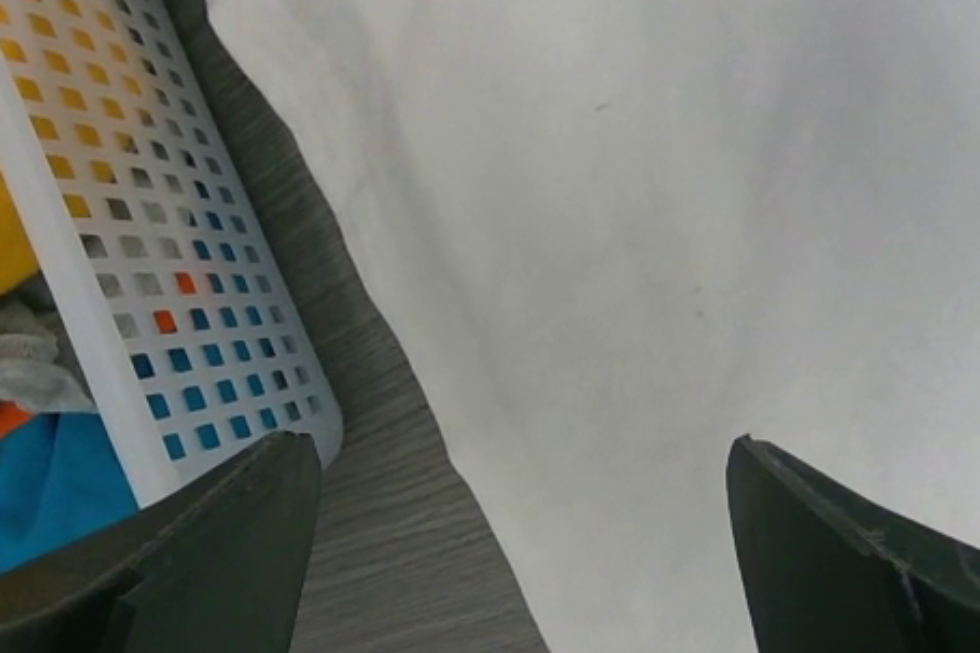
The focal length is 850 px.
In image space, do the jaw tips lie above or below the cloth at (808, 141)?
The jaw tips appear below the cloth at (808, 141) in the picture.
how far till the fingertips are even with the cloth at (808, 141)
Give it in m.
The cloth at (808, 141) is 0.095 m ahead.
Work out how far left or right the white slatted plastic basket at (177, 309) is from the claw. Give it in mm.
91 mm to the left, roughly.
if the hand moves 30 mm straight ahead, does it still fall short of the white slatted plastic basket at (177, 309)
yes
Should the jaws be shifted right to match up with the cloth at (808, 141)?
yes
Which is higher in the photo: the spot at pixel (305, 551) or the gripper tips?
The gripper tips are higher in the photo.
